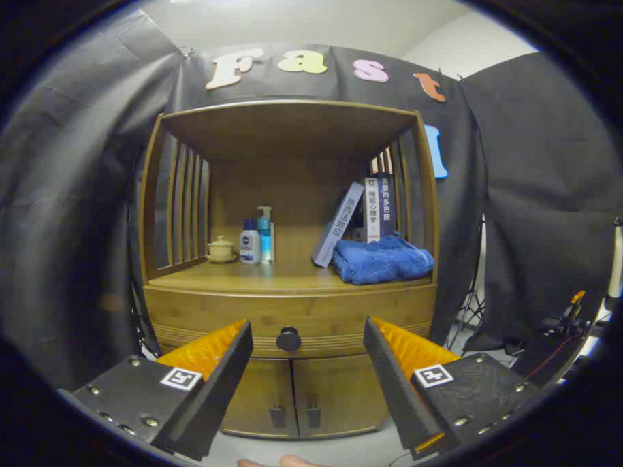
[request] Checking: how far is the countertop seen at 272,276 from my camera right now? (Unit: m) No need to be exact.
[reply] 0.44 m
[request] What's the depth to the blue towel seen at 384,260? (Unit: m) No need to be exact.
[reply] 0.35 m
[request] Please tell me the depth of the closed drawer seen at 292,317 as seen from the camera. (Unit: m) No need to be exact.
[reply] 0.33 m
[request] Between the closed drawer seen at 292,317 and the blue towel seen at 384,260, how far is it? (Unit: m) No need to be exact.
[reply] 0.18 m
